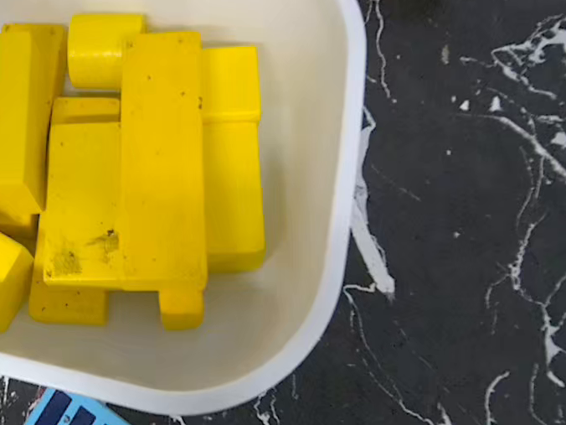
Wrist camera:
### What depth does the camera see point (533, 361) at?
1) 17 in
2) 50 in
3) 29 in
4) 10 in
4)

### What depth does the camera see point (120, 127) at?
1) 8 in
2) 15 in
1)

### What depth does the camera see point (84, 7) at?
1) 9 in
2) 6 in
1)

### What depth does the camera see point (24, 412) at?
1) 17 in
2) 8 in
2)

### What depth does the camera see point (27, 406) at?
1) 14 in
2) 24 in
3) 8 in
3)

